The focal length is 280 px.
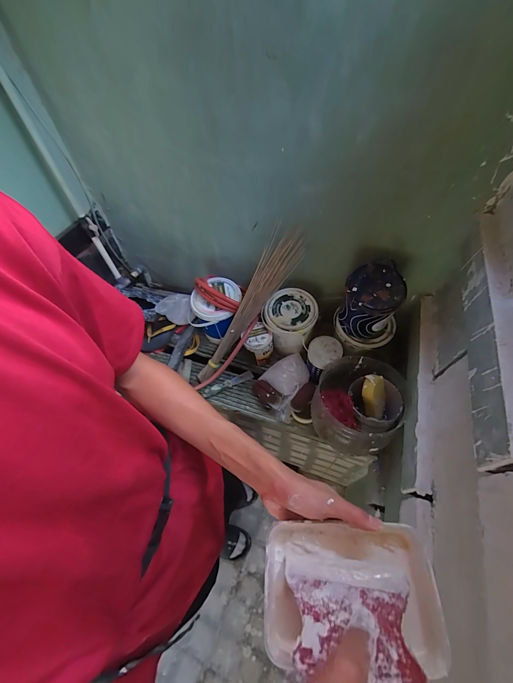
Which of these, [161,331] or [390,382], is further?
[161,331]

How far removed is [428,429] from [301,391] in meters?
0.36

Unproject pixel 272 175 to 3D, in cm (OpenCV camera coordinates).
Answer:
(4.2, -43.8, 74.0)

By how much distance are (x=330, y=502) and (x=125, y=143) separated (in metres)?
0.96

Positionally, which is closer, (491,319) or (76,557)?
(76,557)

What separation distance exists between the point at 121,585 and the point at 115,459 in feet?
0.43

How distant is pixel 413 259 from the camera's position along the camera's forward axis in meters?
0.79

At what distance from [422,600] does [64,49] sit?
114.6cm

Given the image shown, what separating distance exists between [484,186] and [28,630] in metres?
0.90

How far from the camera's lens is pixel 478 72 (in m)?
0.45

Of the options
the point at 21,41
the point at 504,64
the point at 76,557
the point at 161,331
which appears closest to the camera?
the point at 76,557

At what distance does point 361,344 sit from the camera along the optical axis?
2.801 ft

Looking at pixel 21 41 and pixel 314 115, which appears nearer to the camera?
pixel 314 115

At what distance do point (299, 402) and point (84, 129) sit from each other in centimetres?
97.5

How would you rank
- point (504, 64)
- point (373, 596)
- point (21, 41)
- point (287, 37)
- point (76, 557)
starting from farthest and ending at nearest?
point (21, 41) > point (287, 37) > point (504, 64) > point (373, 596) > point (76, 557)

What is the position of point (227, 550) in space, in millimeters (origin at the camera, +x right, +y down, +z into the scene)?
(-114, 834, 1118)

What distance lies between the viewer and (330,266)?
90.8 cm

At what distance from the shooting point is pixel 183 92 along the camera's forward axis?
2.106ft

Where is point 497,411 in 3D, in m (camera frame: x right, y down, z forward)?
(0.347, 0.100, 0.404)

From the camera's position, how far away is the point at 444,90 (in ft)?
1.59

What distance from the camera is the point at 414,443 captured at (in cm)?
63.2

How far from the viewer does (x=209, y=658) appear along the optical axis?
3.227ft

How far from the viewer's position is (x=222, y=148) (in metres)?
0.72
